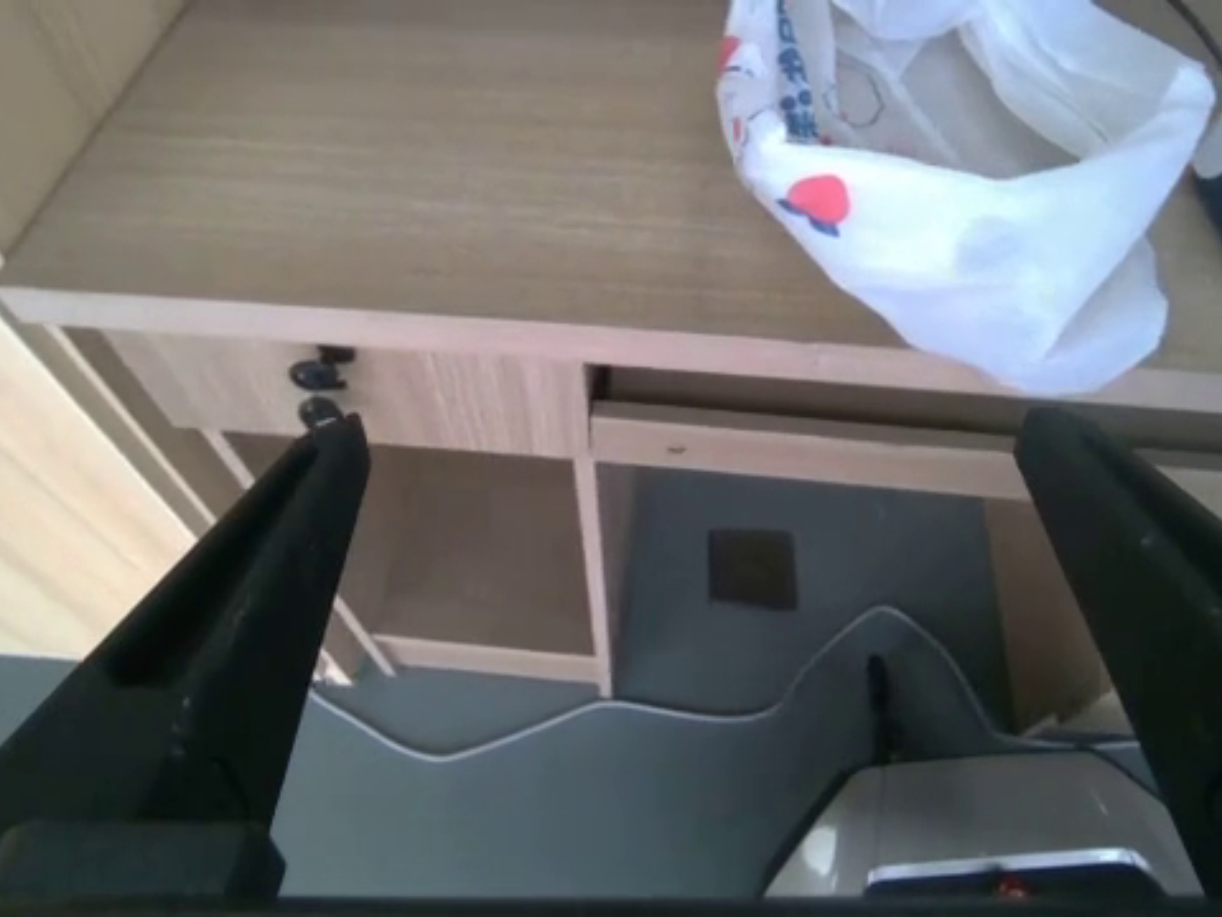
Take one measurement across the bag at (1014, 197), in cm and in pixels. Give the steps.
Physical size ≈ 19.3 cm
Edge pixels: (757, 197), (1164, 197)
Size in the image = 1164 − 757 = 407 px
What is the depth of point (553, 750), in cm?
102.7
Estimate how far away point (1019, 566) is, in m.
1.067
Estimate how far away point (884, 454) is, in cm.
52.9
